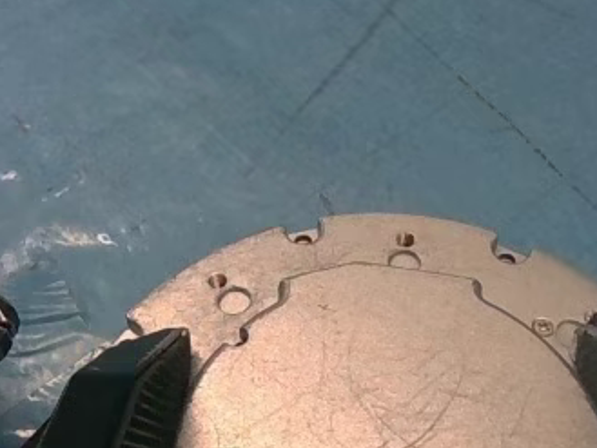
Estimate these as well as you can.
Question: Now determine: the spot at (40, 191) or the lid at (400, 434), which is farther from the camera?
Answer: the spot at (40, 191)

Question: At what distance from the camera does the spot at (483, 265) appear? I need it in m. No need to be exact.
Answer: 0.11m

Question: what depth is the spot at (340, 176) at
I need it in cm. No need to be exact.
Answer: 18cm

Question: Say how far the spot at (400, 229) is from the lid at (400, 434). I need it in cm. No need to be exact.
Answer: 4cm

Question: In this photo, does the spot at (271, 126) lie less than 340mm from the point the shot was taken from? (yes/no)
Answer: yes

